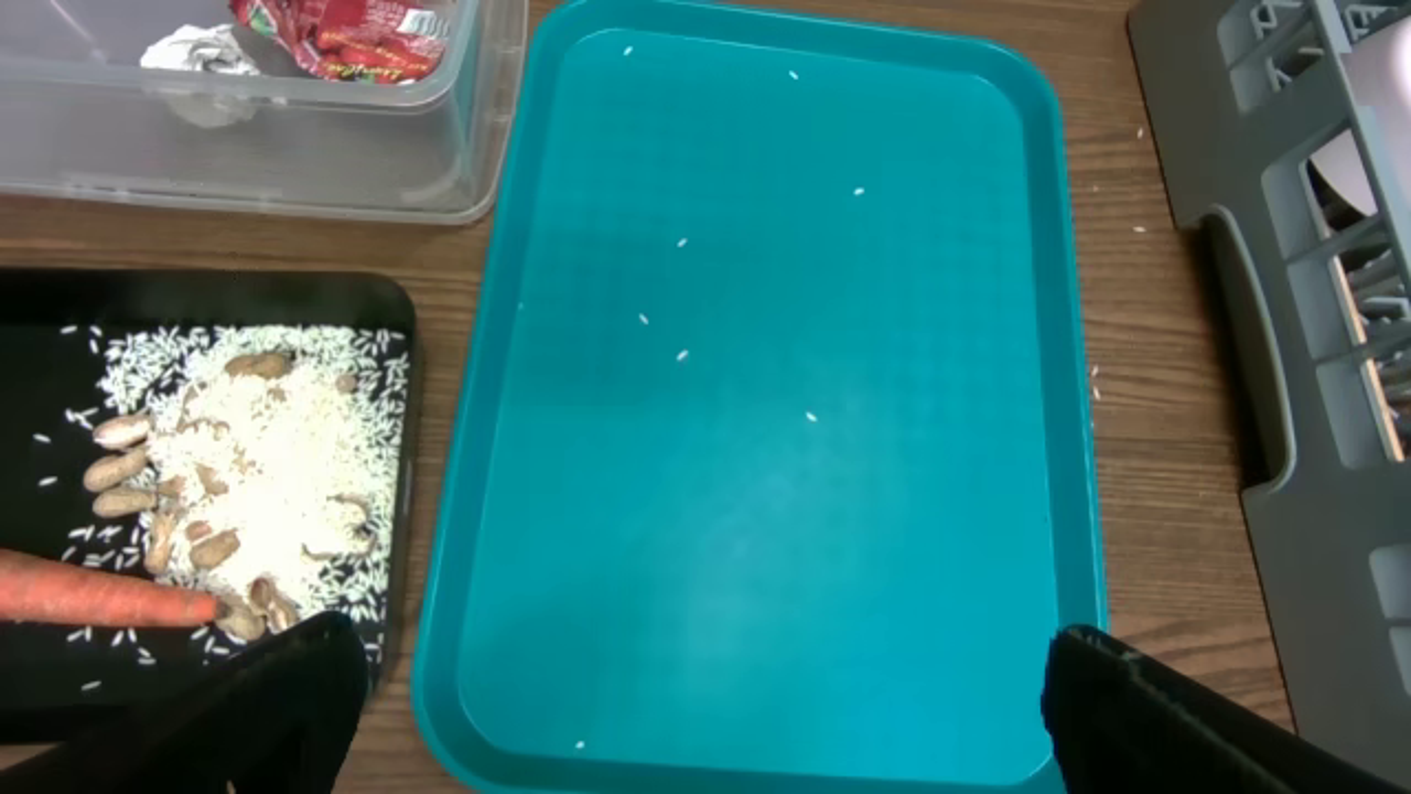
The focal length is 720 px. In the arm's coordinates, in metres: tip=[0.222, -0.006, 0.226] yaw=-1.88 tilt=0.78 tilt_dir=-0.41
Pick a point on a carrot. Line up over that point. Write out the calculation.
Carrot: pixel (51, 592)
Going straight down, the gripper lands at: (649, 641)
Offset right in the picture ≈ -0.236 m
Offset up in the picture ≈ 0.015 m
Picture right, in the arm's axes = (cos(yaw), sin(yaw)) = (cos(-1.88), sin(-1.88)) = (-0.304, -0.953)
Picture up, in the arm's axes = (-sin(yaw), cos(yaw)) = (0.953, -0.304)
Move = offset right × picture right + offset up × picture up = -0.236 × (-0.304, -0.953) + 0.015 × (0.953, -0.304) = (0.086, 0.220) m
Goal = tip + move = (0.222, -0.006) + (0.086, 0.220) = (0.308, 0.214) m
Length of the move = √(0.086² + 0.220²) = 0.236 m
Already lined up (within 0.02 m)? 0.236 ≥ 0.02, so no
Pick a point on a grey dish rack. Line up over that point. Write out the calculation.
Grey dish rack: pixel (1246, 87)
Going straight down, the gripper lands at: (649, 641)
Offset right in the picture ≈ 0.301 m
Offset up in the picture ≈ 0.279 m
Picture right, in the arm's axes = (cos(yaw), sin(yaw)) = (cos(-1.88), sin(-1.88)) = (-0.304, -0.953)
Picture up, in the arm's axes = (-sin(yaw), cos(yaw)) = (0.953, -0.304)
Move = offset right × picture right + offset up × picture up = 0.301 × (-0.304, -0.953) + 0.279 × (0.953, -0.304) = (0.174, -0.372) m
Goal = tip + move = (0.222, -0.006) + (0.174, -0.372) = (0.396, -0.378) m
Length of the move = √(0.174² + (-0.372)²) = 0.411 m
Already lined up (within 0.02 m)? 0.411 ≥ 0.02, so no
